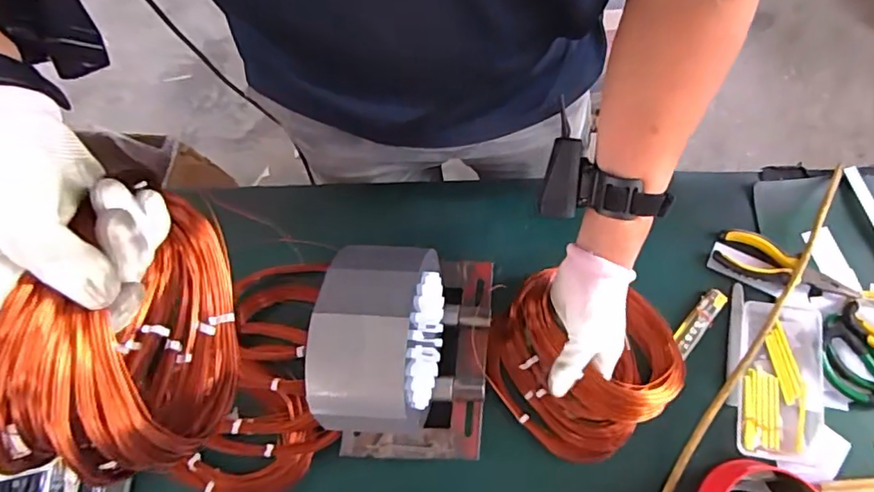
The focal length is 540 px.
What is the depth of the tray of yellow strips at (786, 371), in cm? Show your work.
Edge pixels: (785, 305), (784, 460)
True size across the line of sight: about 15.9 cm
Size in the image = sqrt((785 - 784)^2 + (460 - 305)^2) = 155 px
Depth = focal length * true size / size in the image = 540 * 15.9 / 155 = 55.4 cm
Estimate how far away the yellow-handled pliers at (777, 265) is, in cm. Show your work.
Edge pixels: (719, 235), (858, 296)
True size across the line of sight: about 16.8 cm
Size in the image = sqrt((858 - 719)^2 + (296 - 235)^2) = 152 px
Depth = focal length * true size / size in the image = 540 * 16.8 / 152 = 59.7 cm
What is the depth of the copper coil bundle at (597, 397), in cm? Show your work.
Edge pixels: (524, 280), (659, 415)
True size across the line of sight: about 19.6 cm
Size in the image = sqrt((659 - 524)^2 + (415 - 280)^2) = 191 px
Depth = focal length * true size / size in the image = 540 * 19.6 / 191 = 55.4 cm
